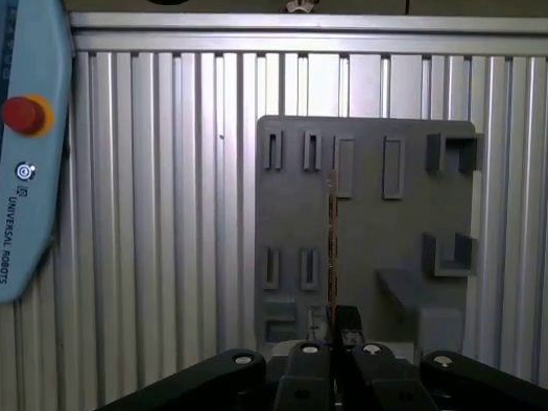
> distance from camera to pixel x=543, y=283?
about 39.4 cm
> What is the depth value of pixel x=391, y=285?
about 34.0 cm
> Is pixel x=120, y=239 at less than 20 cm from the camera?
no
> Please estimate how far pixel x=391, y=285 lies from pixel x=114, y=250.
about 26.2 cm
